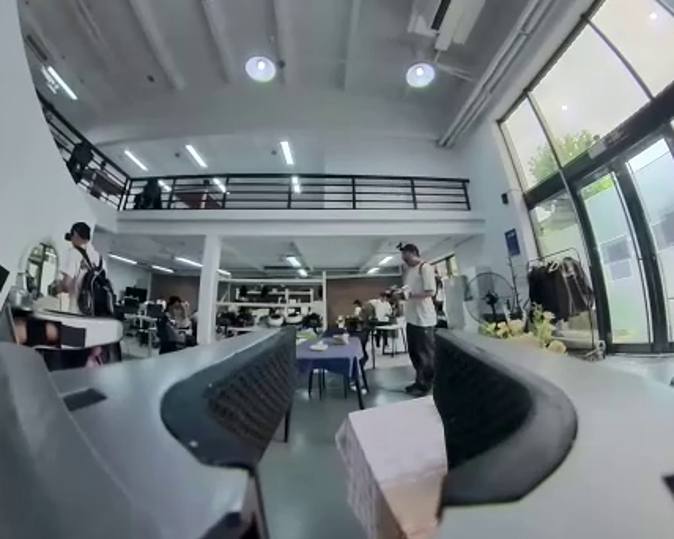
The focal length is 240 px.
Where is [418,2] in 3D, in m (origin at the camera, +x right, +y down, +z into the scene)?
(1.130, -3.882, 1.999)

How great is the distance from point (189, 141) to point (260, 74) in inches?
139.70

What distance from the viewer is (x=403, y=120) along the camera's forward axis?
4.64 m

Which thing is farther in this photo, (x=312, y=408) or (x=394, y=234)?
(x=394, y=234)

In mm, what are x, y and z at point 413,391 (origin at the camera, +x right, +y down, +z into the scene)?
(915, 1565, 2849)

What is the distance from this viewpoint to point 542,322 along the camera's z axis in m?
0.50

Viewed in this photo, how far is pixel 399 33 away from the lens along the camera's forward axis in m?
2.99

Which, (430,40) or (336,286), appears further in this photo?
(336,286)

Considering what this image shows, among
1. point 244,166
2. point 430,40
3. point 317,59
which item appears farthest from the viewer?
point 244,166

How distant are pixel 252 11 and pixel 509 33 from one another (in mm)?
4615

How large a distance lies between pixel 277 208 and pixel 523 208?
4348 mm

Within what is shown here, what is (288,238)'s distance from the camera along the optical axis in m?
4.27

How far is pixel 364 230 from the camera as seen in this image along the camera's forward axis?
13.619ft

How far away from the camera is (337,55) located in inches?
145.29

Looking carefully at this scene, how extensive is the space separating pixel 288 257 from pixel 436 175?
13.665ft

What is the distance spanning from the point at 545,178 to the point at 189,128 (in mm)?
7330

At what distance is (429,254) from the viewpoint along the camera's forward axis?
6.87m

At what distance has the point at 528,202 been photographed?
321.5cm

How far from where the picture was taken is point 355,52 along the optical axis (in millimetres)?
3513

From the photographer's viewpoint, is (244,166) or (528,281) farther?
(244,166)

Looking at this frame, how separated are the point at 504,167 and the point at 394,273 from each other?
195.18 inches

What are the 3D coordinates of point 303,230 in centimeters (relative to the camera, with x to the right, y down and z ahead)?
(-59.6, -66.0, 410.4)

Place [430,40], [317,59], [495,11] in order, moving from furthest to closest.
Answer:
1. [317,59]
2. [430,40]
3. [495,11]
